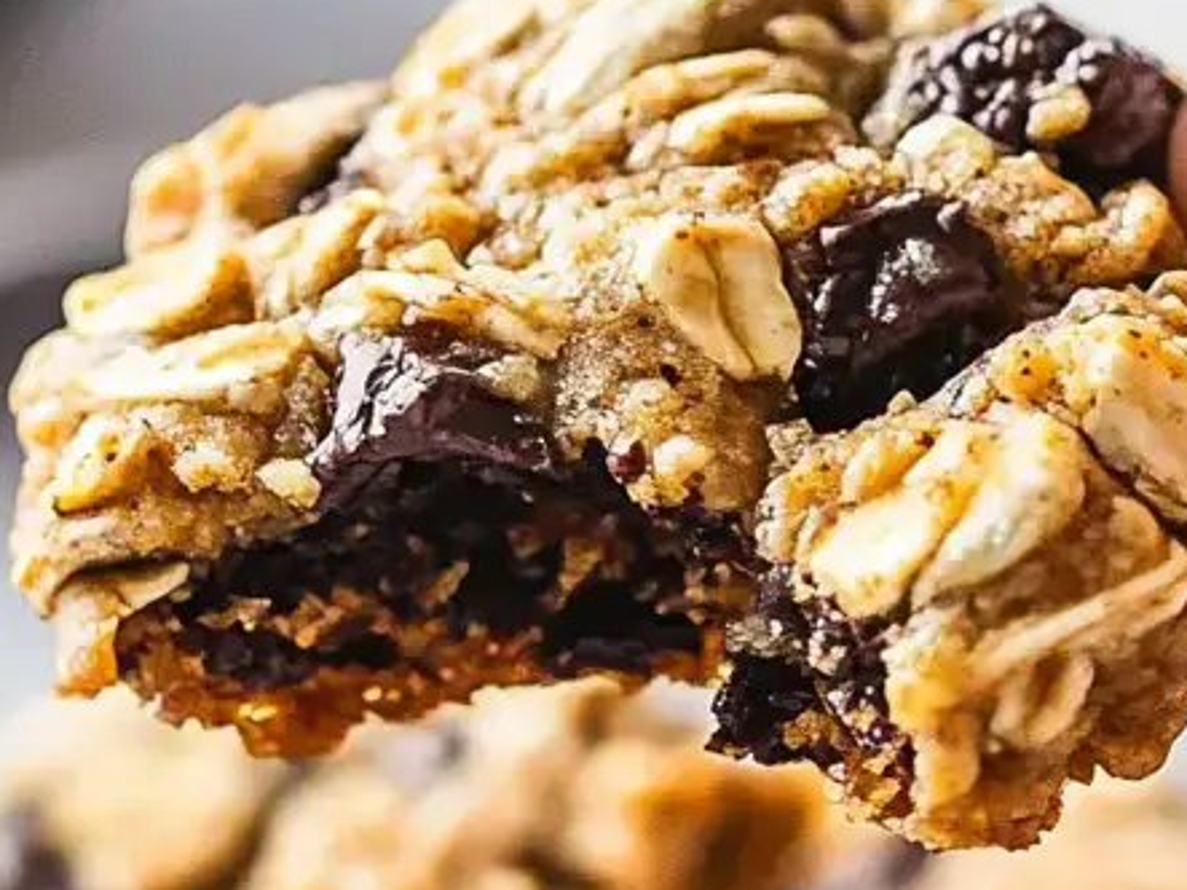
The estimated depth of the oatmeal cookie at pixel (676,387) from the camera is 26.9 centimetres.
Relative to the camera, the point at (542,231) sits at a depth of 27.7 centimetres.
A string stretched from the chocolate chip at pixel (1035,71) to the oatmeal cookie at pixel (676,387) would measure 2.7 centimetres.
